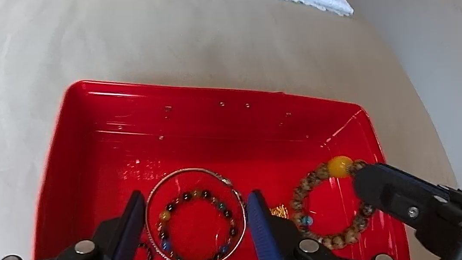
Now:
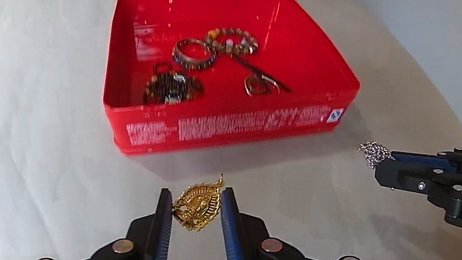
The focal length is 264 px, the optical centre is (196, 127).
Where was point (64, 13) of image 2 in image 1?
[8, 59]
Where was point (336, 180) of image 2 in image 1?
out of view
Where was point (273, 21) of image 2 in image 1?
[328, 144]
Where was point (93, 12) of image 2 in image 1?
[46, 71]
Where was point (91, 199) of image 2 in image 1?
out of view
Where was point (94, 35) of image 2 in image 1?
[37, 134]
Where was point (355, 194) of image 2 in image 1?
out of view
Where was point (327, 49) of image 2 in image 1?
out of view
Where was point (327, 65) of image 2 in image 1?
out of view
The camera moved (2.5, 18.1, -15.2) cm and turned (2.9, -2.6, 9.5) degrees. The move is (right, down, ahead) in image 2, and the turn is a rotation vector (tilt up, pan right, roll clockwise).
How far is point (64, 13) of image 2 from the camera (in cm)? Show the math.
In image 1: (8, 59)
Lens distortion: too large to triangulate
Estimated depth ≈ 41.0 cm
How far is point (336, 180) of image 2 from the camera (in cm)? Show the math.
In image 1: out of view, so can't triangulate
Estimated depth ≈ 23.9 cm
